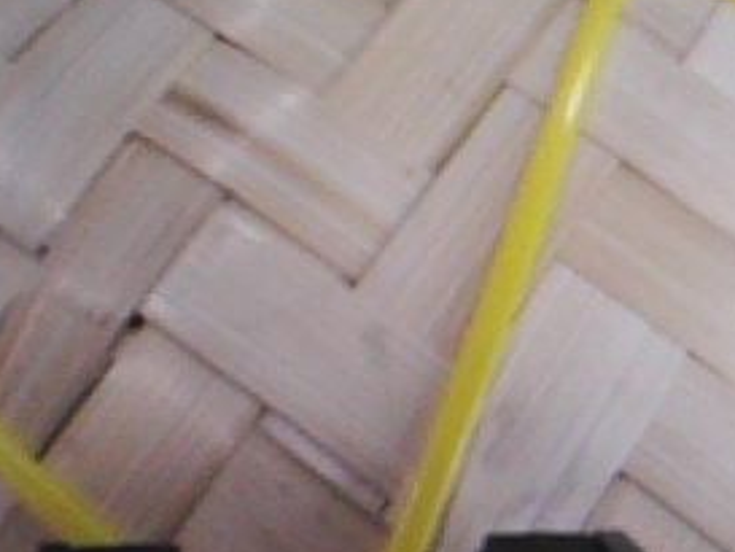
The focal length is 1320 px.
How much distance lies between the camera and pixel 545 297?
14.4 centimetres

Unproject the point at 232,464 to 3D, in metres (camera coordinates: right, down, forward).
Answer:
(-0.014, 0.019, 0.136)

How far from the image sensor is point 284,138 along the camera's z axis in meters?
0.148

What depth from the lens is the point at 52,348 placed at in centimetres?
14.0

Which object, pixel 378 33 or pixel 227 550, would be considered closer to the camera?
pixel 227 550

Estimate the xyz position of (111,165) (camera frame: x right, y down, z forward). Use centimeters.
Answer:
(-2.9, -1.2, 14.7)

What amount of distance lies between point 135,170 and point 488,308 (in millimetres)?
42

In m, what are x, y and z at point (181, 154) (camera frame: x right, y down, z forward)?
(-0.021, -0.014, 0.147)

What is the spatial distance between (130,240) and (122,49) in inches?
0.94

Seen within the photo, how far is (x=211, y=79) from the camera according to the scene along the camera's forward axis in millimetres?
151

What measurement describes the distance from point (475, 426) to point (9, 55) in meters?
0.069

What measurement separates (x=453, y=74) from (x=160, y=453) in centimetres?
5.4

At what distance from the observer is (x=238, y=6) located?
154 mm

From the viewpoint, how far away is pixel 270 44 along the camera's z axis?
15.3 centimetres

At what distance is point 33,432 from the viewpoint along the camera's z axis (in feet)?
0.452

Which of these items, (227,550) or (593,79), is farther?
(593,79)

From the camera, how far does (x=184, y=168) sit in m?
0.147

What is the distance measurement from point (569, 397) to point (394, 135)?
35 millimetres

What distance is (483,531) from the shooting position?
13.6 centimetres

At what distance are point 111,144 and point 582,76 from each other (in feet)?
0.179
